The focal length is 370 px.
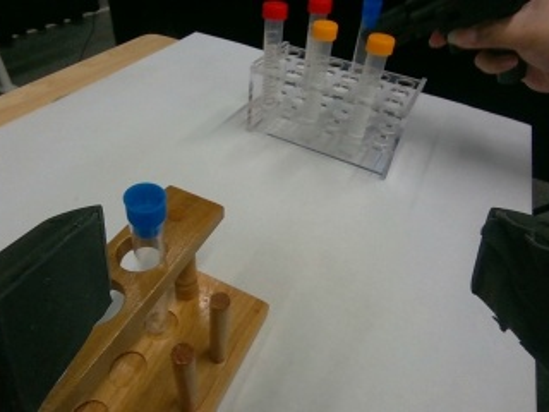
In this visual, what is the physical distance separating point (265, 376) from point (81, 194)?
0.703 feet

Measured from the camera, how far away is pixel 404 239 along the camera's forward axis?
1.016 ft

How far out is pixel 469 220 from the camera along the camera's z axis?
0.335 metres

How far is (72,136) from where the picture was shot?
36.8 centimetres

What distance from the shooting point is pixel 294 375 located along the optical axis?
8.66 inches

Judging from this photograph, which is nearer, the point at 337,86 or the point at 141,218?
the point at 141,218

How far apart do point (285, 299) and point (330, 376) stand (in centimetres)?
5.7

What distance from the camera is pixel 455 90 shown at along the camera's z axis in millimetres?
1020

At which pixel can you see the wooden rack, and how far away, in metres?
(193, 213), 0.189 metres

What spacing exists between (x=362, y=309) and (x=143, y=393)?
148 mm

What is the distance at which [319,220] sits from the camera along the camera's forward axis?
31.7 centimetres

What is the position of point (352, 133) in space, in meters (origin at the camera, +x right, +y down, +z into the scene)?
(0.073, -0.069, 0.358)

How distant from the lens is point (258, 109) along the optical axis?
0.387 meters

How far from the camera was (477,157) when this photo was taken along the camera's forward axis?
411 millimetres

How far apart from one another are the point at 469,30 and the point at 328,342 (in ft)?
0.879

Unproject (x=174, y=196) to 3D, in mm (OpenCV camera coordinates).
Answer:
(-54, -5, 196)

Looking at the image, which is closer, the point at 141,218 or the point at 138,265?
the point at 141,218

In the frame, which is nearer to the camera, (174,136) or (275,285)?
(275,285)
